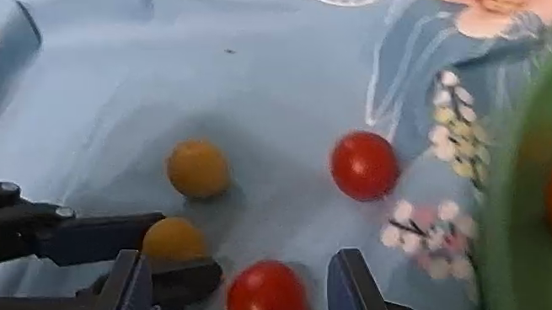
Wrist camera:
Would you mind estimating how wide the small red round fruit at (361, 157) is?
2.7 cm
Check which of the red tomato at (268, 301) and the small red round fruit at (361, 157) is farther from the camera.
the small red round fruit
